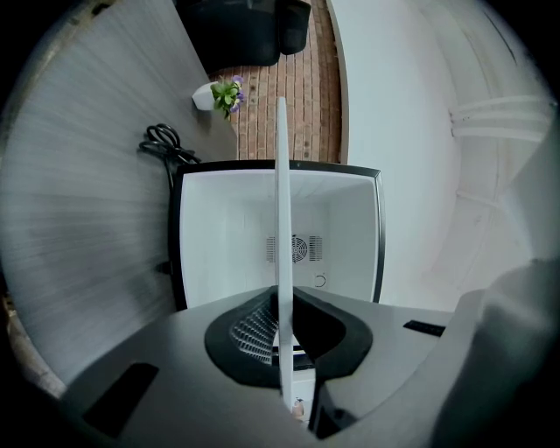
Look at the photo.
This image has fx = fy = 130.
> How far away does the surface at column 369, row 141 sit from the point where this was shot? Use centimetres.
62.9
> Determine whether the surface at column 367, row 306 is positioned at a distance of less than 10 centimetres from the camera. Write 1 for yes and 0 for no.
1
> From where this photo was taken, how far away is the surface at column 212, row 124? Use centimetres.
38.0
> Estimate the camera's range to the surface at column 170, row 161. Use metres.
0.216
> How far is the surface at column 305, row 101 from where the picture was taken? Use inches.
25.5
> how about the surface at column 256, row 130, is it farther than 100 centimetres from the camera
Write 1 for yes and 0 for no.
0
